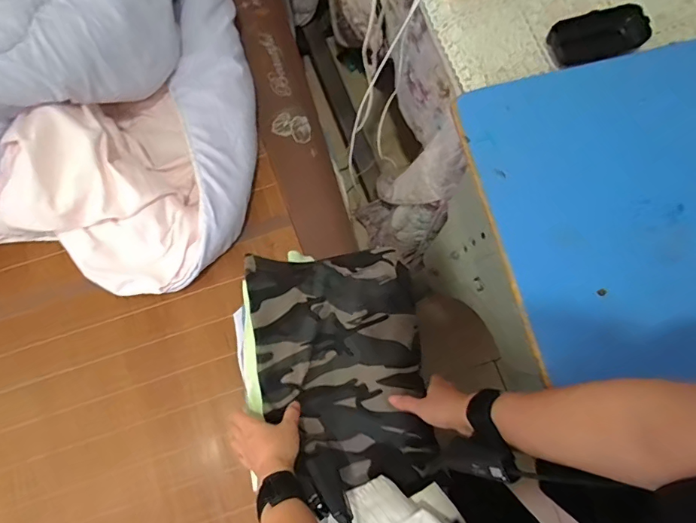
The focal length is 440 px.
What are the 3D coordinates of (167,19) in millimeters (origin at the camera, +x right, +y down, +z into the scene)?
(-308, -401, 764)

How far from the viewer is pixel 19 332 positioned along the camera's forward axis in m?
0.745

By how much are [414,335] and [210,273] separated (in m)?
0.389

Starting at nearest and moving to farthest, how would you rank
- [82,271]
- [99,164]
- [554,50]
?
[554,50], [99,164], [82,271]

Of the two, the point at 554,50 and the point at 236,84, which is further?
the point at 236,84

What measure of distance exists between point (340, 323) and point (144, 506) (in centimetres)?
46.8

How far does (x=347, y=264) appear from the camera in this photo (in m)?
0.668

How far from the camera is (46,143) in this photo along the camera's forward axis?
64.0 centimetres

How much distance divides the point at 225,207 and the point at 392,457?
0.480 m

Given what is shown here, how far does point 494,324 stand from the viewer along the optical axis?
0.689 metres

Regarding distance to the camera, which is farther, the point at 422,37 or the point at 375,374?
the point at 422,37

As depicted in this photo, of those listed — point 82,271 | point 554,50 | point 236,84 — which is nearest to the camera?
point 554,50

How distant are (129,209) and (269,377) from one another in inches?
14.73

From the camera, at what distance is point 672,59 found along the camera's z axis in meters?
0.606

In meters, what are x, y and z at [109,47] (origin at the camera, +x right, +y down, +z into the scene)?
(-0.371, -0.325, 0.683)

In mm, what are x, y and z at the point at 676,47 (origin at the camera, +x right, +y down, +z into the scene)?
(380, -245, 619)

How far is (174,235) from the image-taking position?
2.436 ft

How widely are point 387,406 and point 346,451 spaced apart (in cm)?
8.3

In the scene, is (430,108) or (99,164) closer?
(99,164)

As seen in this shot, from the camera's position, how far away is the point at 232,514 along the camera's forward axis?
0.694 meters

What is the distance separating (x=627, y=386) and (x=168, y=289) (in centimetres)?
66.3

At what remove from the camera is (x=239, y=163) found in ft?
2.617

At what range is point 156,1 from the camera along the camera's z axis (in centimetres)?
73.4
